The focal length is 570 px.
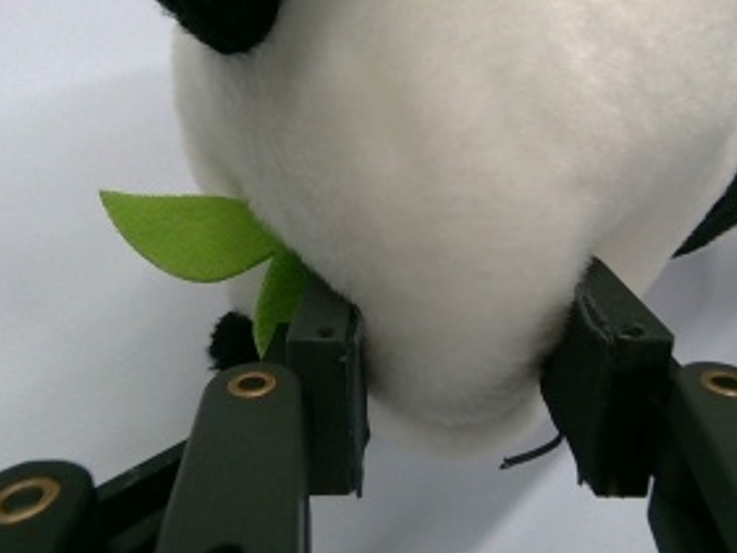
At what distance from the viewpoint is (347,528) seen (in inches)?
5.57

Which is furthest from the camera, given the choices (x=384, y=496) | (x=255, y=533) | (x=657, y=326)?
(x=384, y=496)

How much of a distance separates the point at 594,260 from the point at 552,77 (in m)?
0.03

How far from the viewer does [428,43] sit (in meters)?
0.09

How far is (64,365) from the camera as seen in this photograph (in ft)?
0.48

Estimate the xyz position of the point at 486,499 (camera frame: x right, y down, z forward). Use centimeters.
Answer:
(3.2, 6.1, 15.4)

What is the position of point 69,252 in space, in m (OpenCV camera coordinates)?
(-0.084, -0.007, 0.164)

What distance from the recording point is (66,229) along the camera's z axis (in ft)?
0.55

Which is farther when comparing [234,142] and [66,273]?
[66,273]

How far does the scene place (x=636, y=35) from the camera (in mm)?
89

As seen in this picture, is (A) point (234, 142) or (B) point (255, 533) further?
(A) point (234, 142)

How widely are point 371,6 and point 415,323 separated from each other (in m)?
0.05

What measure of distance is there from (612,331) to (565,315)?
0.52 inches

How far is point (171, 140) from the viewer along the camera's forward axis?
19.6 cm

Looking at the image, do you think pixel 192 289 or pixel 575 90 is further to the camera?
pixel 192 289

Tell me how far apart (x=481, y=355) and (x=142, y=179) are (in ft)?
0.45

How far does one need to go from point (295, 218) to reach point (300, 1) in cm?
3.3

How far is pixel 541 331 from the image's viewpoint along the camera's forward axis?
3.43 inches

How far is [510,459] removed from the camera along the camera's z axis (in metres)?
0.16

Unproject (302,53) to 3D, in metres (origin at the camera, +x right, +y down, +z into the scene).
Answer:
(-0.010, -0.035, 0.088)

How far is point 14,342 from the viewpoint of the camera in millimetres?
147

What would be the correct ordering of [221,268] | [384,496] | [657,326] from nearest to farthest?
[657,326], [221,268], [384,496]

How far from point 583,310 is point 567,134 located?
1.16 inches
